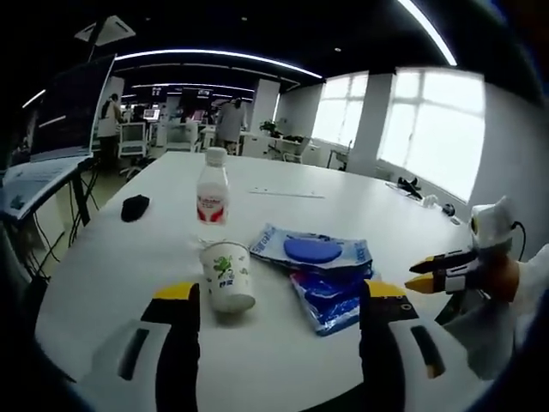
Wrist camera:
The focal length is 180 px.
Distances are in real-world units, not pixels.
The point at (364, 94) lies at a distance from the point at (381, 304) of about 3.85 m.
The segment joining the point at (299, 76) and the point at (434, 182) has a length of 4.85 m.
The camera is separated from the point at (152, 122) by 2.45 m.
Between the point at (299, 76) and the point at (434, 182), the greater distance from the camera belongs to the point at (299, 76).
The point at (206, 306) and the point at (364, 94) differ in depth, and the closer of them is the point at (206, 306).
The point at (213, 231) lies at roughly 0.28 m from the camera.
